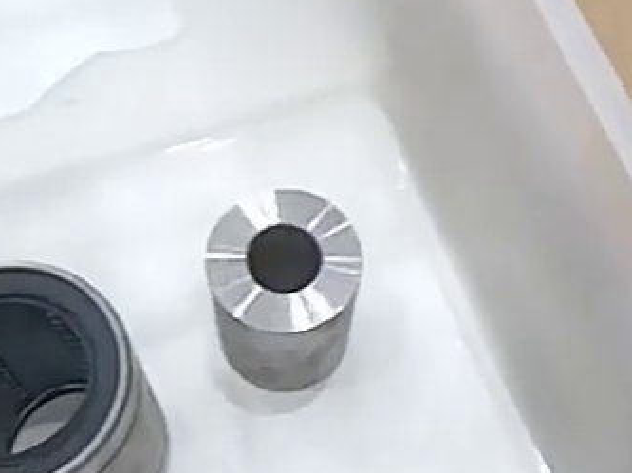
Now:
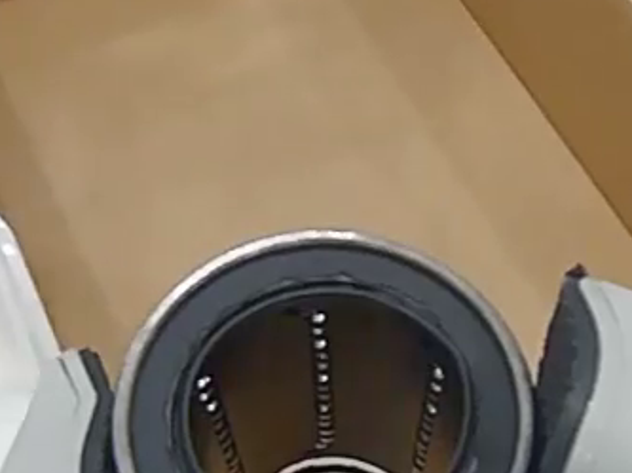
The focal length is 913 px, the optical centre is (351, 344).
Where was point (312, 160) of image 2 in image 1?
out of view
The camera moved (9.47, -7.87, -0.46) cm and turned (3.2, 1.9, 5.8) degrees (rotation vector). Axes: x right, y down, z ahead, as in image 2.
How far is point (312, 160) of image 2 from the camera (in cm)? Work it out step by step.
In image 1: out of view, so can't triangulate
Depth by eye ≈ 33.7 cm
